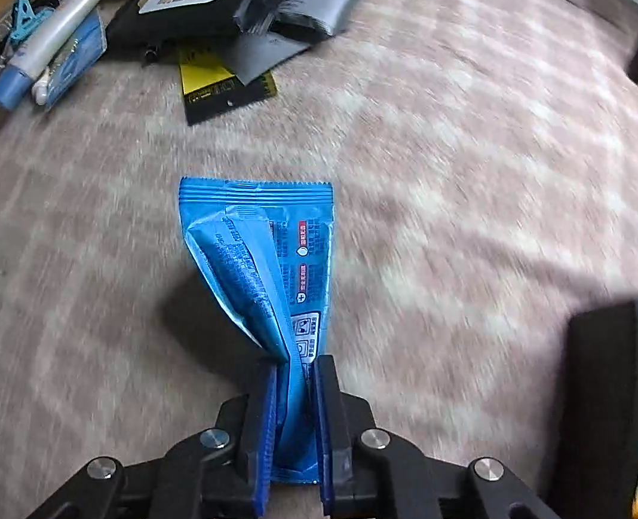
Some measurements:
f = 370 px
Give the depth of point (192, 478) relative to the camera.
roughly 60 millimetres
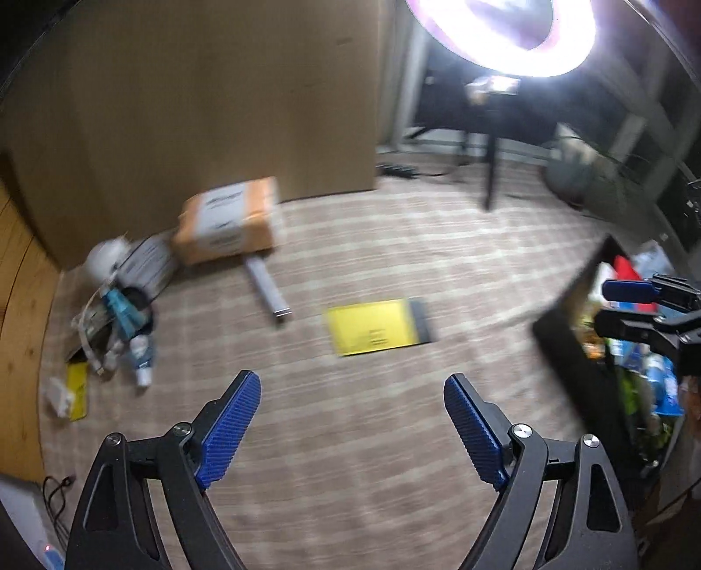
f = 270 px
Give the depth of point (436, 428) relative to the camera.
roughly 212 millimetres
